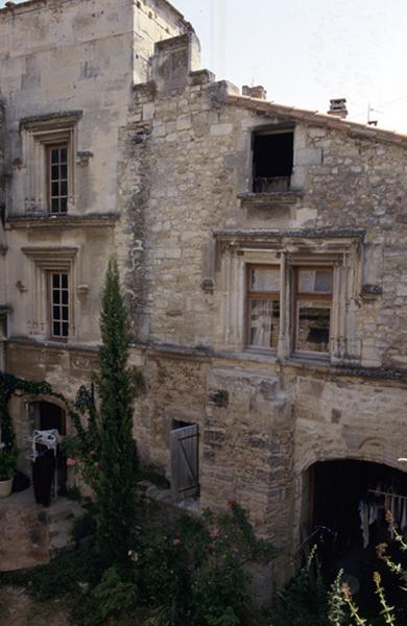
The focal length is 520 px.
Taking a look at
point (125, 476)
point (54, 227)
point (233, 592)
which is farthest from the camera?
point (54, 227)

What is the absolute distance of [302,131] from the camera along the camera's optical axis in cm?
880

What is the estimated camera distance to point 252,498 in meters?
9.04

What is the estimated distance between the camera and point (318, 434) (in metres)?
8.99

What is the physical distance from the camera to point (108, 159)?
11.2 m

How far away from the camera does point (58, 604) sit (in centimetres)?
927

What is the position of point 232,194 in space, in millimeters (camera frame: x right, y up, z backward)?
(527, 2176, -9602)

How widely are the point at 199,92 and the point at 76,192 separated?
3.59 metres

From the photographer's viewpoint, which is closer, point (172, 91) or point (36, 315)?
point (172, 91)

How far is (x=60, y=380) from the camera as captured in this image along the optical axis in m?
12.4

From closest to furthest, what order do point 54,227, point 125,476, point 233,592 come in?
point 233,592 < point 125,476 < point 54,227

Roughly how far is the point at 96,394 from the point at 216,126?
248 inches

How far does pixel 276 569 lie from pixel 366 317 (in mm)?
4646

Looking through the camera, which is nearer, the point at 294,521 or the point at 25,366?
the point at 294,521

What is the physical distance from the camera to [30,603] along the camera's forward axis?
928cm

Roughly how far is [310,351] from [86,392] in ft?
17.6

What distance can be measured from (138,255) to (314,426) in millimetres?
4940

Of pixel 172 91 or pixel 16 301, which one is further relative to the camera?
pixel 16 301

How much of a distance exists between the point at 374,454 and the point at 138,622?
4.78m

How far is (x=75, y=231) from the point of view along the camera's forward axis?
11.7m

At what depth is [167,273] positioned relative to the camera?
10523 millimetres

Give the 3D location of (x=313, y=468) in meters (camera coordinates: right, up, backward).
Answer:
(2.06, -2.92, -9.77)

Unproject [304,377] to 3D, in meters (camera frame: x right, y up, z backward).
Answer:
(1.75, -1.11, -9.05)
